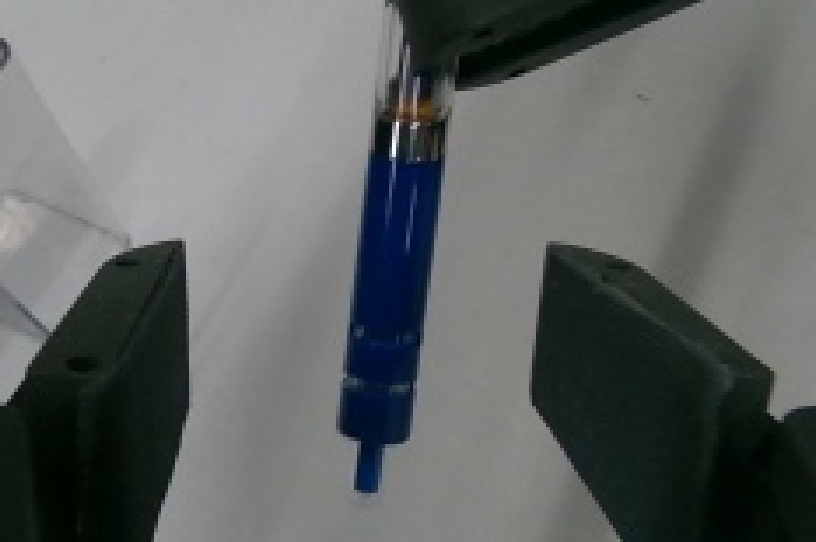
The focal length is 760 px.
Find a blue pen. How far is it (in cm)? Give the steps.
Position in the image: (415, 89)
Edge pixels: (366, 492), (418, 65)
Span in the image = √((418 - 366)² + (492 - 65)²) = 430 px
Real span ≈ 6.5 cm
Depth = focal length · real span / span in the image = 760 · 6.5 / 430 = 11.5 cm
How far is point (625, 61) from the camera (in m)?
0.257
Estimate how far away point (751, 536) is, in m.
0.076
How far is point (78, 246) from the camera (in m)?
0.224
